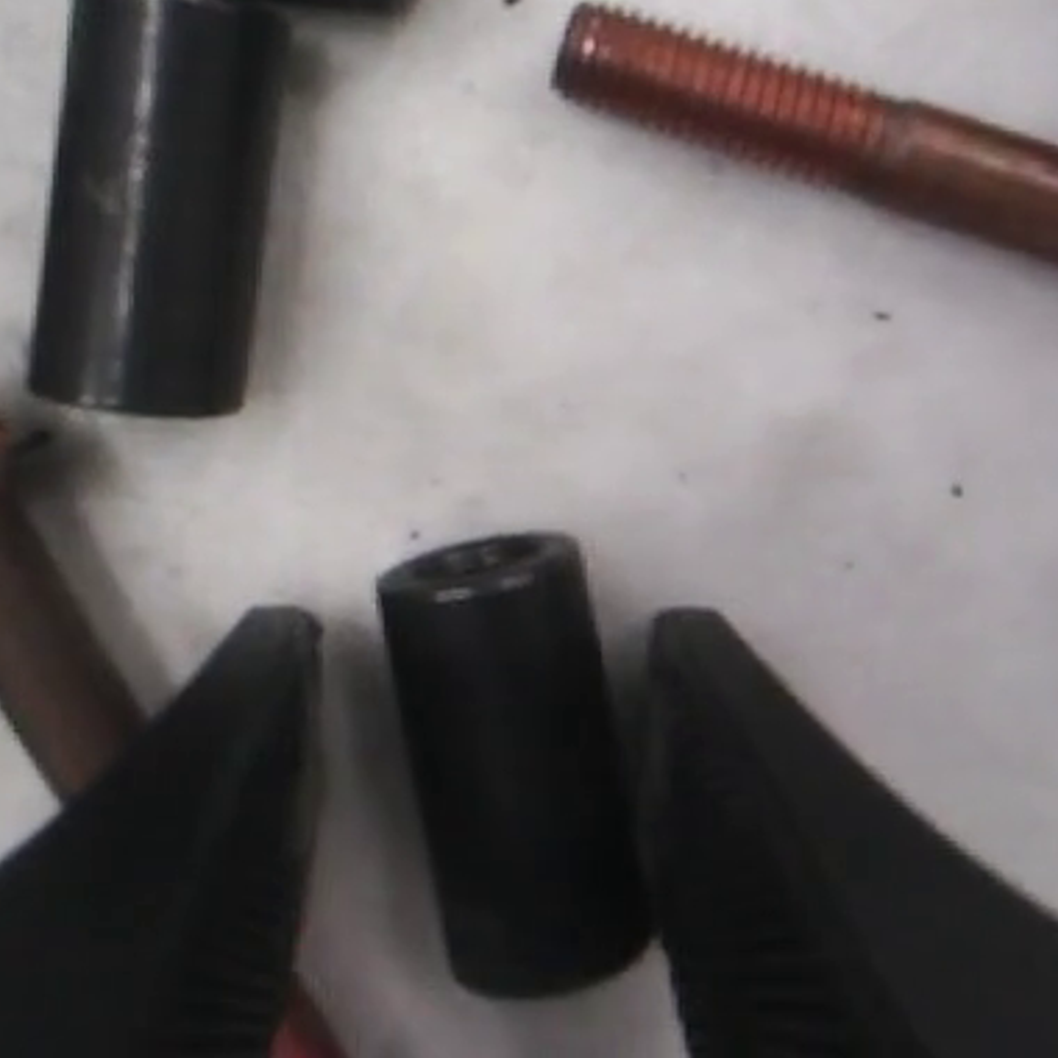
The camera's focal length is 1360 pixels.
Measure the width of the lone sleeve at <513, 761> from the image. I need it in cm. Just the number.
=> 1.7
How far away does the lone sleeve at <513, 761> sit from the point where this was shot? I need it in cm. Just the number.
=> 11.0
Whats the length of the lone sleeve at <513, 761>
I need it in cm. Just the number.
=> 3.7
